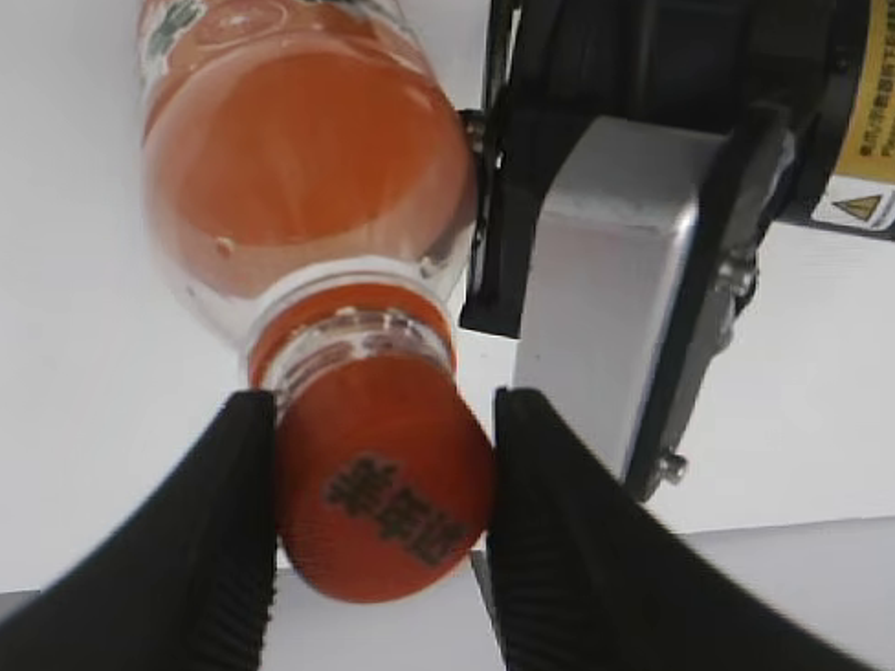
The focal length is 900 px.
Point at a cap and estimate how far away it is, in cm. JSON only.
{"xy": [378, 499], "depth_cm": 10.8}
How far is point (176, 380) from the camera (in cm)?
43.0
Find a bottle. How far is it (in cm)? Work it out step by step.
Location: (292, 149)
Endpoints: (158, 244), (471, 225)
Span in pixels = √((471 − 158)² + (244 − 225)²) = 314 px
Real span ≈ 5.4 cm
Depth = focal length × real span / span in pixels = 900 × 5.4 / 314 = 15.5 cm
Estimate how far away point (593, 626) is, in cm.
7.3
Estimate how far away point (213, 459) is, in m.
0.099
